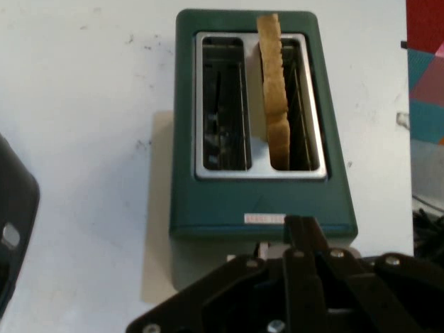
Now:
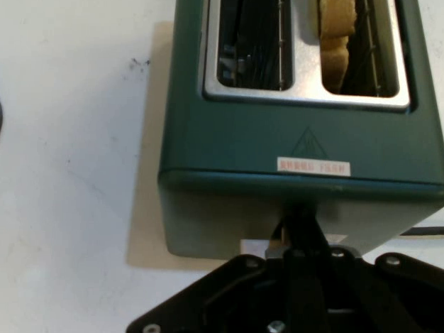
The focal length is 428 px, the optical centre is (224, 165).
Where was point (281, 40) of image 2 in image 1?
[245, 135]
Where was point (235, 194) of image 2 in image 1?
[219, 239]
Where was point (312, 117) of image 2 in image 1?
[265, 187]
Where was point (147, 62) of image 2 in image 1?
[149, 143]
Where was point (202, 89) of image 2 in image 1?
[194, 173]
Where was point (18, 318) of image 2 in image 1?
out of view
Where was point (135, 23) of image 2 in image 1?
[138, 113]
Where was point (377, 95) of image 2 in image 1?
[309, 168]
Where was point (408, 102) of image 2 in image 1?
[325, 174]
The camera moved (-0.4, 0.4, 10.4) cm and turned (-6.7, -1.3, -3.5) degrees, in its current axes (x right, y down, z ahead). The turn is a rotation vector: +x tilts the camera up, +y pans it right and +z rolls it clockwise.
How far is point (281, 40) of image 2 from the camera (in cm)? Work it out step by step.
Match in image 1: (245, 135)
Lens distortion: small
Corrected for the turn = (245, 135) rotated by (6.7, 1.3, 3.5) degrees = (259, 86)
Shift in y = 86 − 40 = 46 px
Pixels from centre = 86 − 165 = -79 px
Depth = (focal length × move down − pixels from centre × move ahead) ÷ shift = (428 × 0.4 − (-79) × 10.4) ÷ 46 = (171.2 − (-821.6)) ÷ 46 = 992.8 ÷ 46 = 21.6 cm
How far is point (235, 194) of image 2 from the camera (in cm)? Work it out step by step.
Match in image 1: (219, 239)
Lens distortion: small
Corrected for the turn = (219, 239) rotated by (6.7, 1.3, 3.5) degrees = (226, 188)
Shift in x = 226 − 235 = -9 px, too small to triangulate
Depth by eye ≈ 17.4 cm
